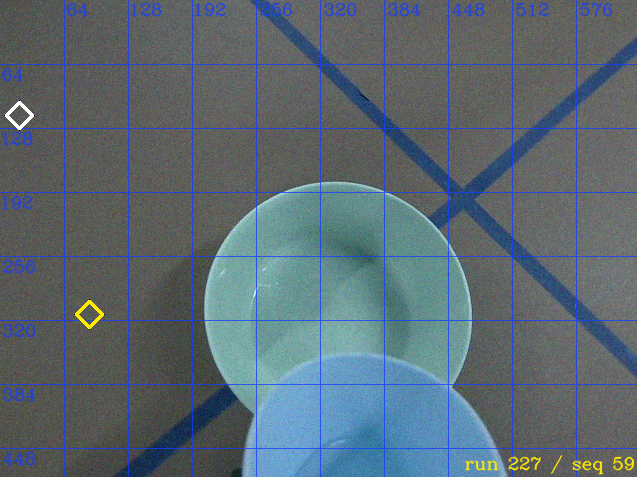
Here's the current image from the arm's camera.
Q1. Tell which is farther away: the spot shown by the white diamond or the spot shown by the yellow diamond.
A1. the spot shown by the white diamond

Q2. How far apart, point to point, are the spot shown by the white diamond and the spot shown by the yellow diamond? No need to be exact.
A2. 5 inches

